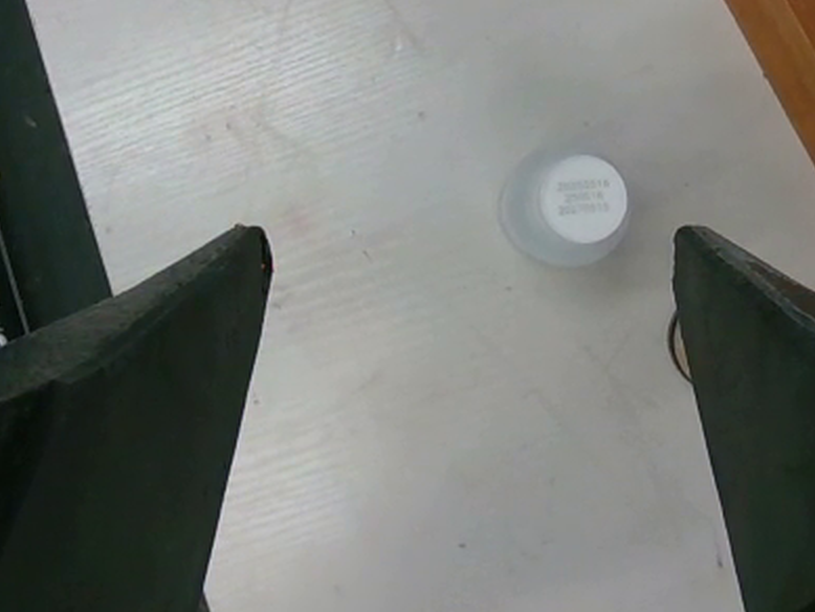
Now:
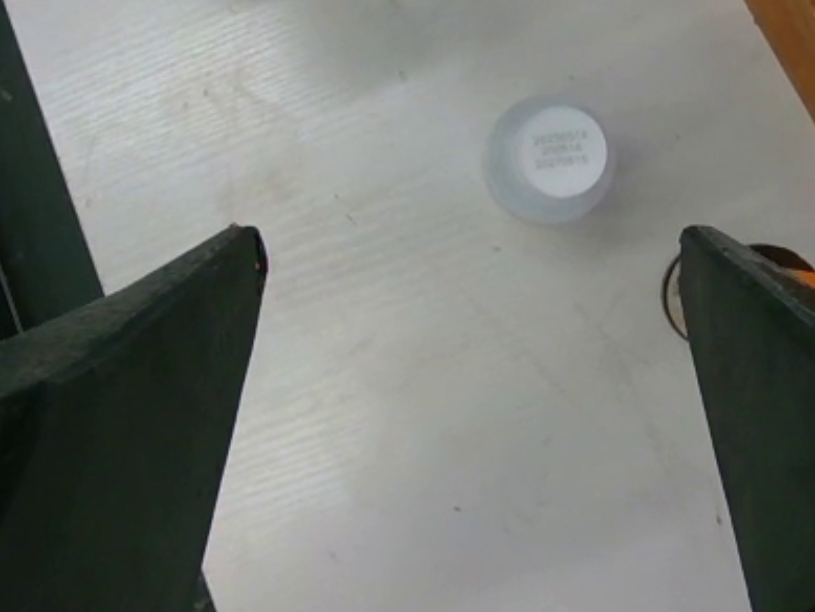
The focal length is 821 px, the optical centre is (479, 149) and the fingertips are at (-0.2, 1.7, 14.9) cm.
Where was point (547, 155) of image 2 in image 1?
[569, 202]
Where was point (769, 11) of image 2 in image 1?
[779, 67]
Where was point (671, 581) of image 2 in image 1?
out of view
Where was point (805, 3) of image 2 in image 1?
[814, 59]
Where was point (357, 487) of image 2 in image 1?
[363, 520]
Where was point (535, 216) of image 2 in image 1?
[552, 260]
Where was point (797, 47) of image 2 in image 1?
[805, 102]
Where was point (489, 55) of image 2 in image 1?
[506, 100]
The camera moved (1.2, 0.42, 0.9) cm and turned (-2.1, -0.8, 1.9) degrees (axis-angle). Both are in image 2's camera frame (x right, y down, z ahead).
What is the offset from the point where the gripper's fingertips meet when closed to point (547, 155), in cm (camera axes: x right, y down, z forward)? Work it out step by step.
Same point in image 1: (569, 202)
Lens distortion: small
Without the rotation = (569, 202) rotated by (2.1, 0.8, -1.9) degrees = (582, 169)
Shift in x = 582 − 547 = 35 px
Pixels from centre = 582 − 479 = 103 px
Depth = (focal length × move right − pixels from centre × move ahead) ÷ shift = (821 × 1.2 − 103 × 0.9) ÷ 35 = (985.2 − 92.7) ÷ 35 = 892.5 ÷ 35 = 25.5 cm
Right of the camera = (x − centre x) × depth ÷ focal length = (547 − 479) × 25.5 ÷ 821 = 2.1 cm
Down from the camera = (y − centre y) × depth ÷ focal length = (155 − 149) × 25.5 ÷ 821 = 0.2 cm
Offset = (right, down, depth) − fingertips = (2.1, 0.2, 25.5) − (-0.2, 1.7, 14.9) = (2.3, -1.5, 10.6) cm
Between the fingers? no
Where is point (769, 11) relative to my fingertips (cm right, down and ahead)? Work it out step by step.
Same point in image 1: (779, 67)
Lens distortion: small
Without the rotation = (779, 67) rotated by (2.1, 0.8, -1.9) degrees = (790, 26)
Shift in x = 790 − 769 = 21 px
Pixels from centre = 790 − 479 = 311 px
Depth = (focal length × move right − pixels from centre × move ahead) ÷ shift = (821 × 1.2 − 311 × 0.9) ÷ 21 = (985.2 − 279.9) ÷ 21 = 705.3 ÷ 21 = 33.6 cm
Right of the camera = (x − centre x) × depth ÷ focal length = (769 − 479) × 33.6 ÷ 821 = 11.9 cm
Down from the camera = (y − centre y) × depth ÷ focal length = (11 − 149) × 33.6 ÷ 821 = -5.6 cm
Offset = (right, down, depth) − fingertips = (11.9, -5.6, 33.6) − (-0.2, 1.7, 14.9) = (12.1, -7.3, 18.7) cm
Between the fingers? no
